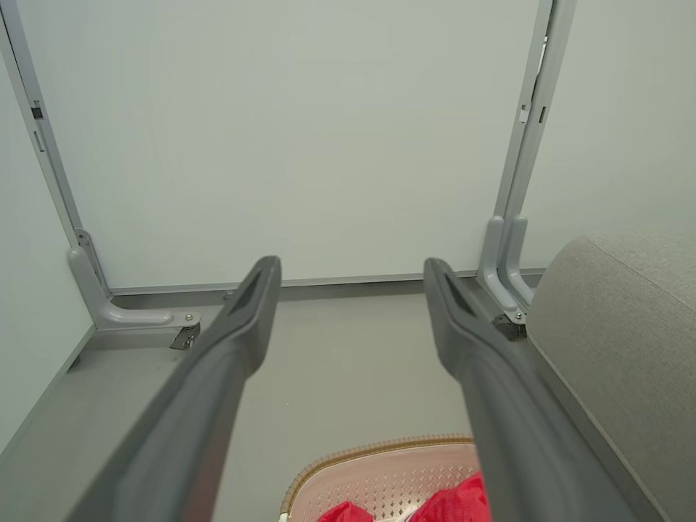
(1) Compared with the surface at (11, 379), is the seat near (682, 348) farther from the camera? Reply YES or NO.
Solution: NO
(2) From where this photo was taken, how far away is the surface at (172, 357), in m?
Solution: About 0.765 metres
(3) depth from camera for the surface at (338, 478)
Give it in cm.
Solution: About 44.5 centimetres
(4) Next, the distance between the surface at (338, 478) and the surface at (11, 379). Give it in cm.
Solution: About 49.7 centimetres
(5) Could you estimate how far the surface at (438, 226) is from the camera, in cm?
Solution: About 87.1 centimetres
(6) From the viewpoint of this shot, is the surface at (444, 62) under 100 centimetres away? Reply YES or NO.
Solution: YES
